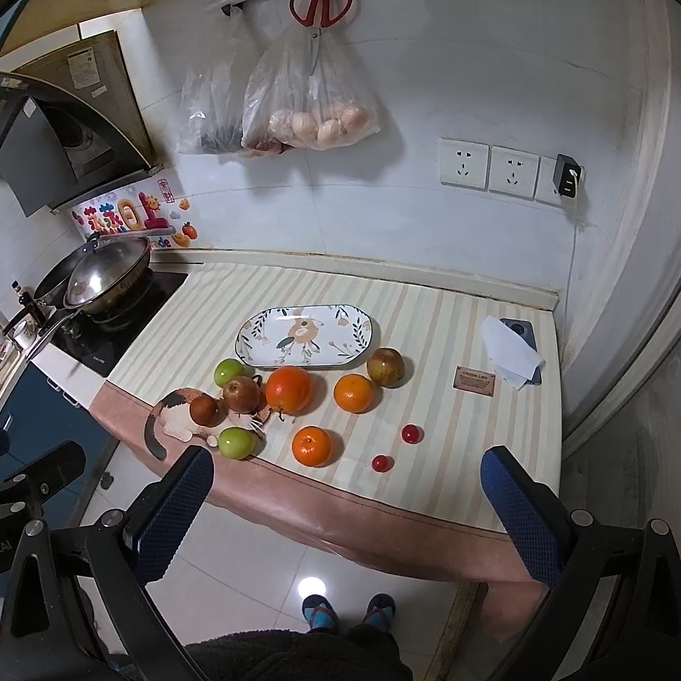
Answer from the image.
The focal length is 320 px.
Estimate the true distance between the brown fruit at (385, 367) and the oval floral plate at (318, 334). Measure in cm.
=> 18.1 centimeters
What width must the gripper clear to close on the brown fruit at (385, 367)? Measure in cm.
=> 6.3 centimeters
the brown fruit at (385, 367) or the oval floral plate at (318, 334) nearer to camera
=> the brown fruit
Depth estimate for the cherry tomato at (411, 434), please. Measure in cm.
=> 47.7 centimeters
